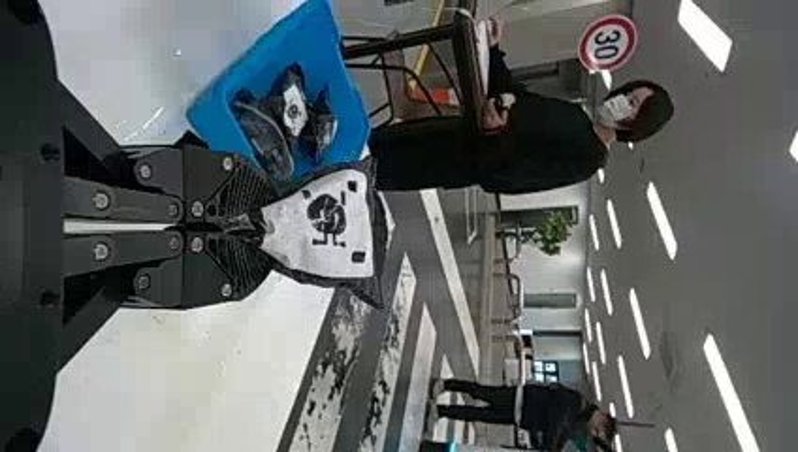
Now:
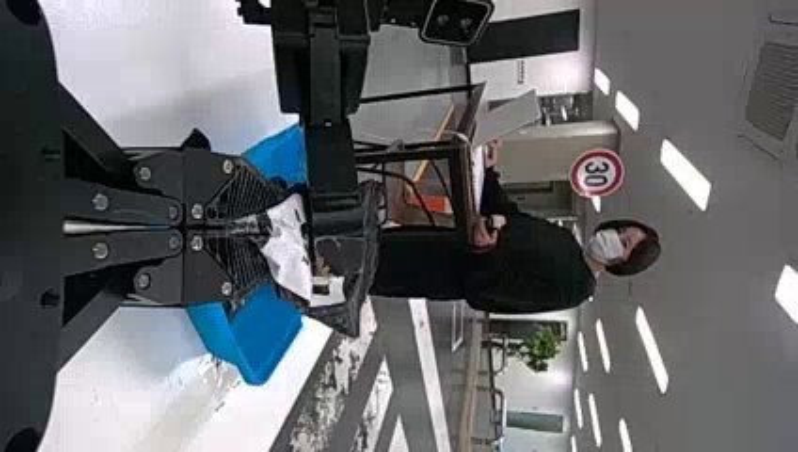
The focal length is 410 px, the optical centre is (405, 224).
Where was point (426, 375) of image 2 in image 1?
[446, 268]
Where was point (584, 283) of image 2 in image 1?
[594, 153]
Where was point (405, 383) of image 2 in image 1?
[427, 275]
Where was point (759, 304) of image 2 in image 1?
[772, 162]
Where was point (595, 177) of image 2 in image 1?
[606, 49]
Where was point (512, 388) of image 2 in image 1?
[527, 273]
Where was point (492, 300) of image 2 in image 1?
[505, 181]
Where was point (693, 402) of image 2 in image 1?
[700, 264]
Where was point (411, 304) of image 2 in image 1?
[424, 199]
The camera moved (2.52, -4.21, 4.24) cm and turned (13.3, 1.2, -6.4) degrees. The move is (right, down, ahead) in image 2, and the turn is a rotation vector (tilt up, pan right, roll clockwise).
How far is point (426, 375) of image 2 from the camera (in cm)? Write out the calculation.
Match in image 1: (446, 268)
Lens distortion: small
Without the rotation = (446, 268) rotated by (-13.3, -1.2, 6.4) degrees = (428, 372)
Disparity in y = 372 − 375 = -3 px, too small to triangulate
Estimated depth ≈ 478.9 cm
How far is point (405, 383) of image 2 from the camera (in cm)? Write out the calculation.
Match in image 1: (427, 275)
Lens distortion: small
Without the rotation = (427, 275) rotated by (-13.3, -1.2, 6.4) degrees = (408, 378)
Disparity in y = 378 − 383 = -5 px, too small to triangulate
Estimated depth ≈ 400.3 cm
